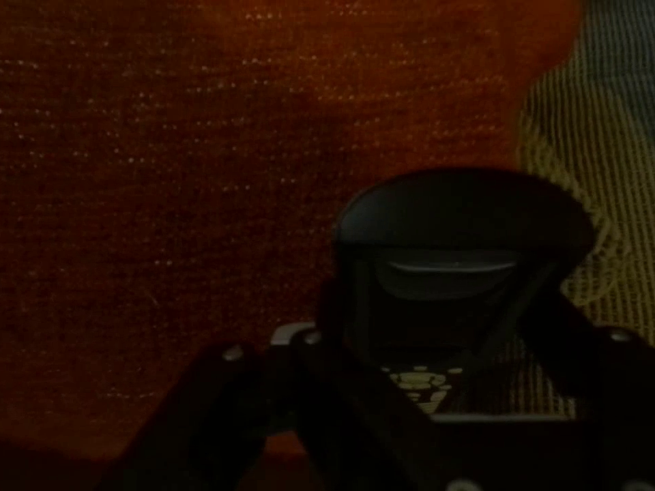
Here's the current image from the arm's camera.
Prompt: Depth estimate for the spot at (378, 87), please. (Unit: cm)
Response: 20.3 cm

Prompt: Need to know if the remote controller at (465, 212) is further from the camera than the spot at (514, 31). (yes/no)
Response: no

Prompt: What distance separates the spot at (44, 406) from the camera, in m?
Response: 0.233 m

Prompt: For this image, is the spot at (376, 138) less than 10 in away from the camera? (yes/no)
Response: yes

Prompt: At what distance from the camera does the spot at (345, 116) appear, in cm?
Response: 20.0 cm

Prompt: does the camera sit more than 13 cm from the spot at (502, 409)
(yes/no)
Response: yes

